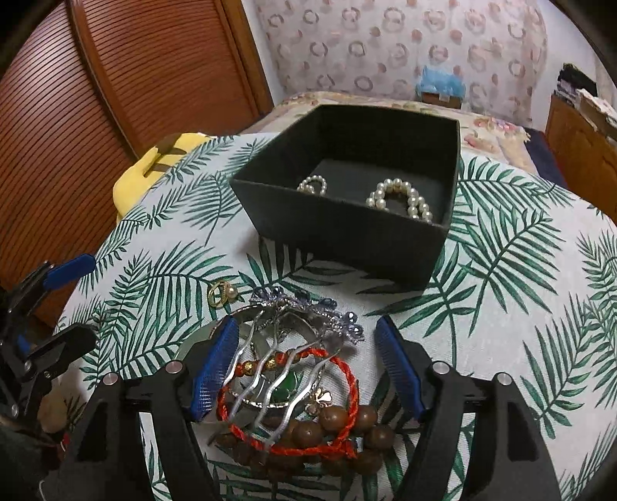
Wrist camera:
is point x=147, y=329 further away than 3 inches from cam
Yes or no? Yes
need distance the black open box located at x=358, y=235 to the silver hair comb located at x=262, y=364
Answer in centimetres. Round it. The distance is about 8 centimetres.
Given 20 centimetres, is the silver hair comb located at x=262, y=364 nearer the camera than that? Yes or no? Yes
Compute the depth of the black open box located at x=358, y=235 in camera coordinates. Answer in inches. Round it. Approximately 5 inches.
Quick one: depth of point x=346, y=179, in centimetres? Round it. It's about 20 centimetres away.
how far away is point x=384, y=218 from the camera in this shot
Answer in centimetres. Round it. Maybe 10 centimetres.
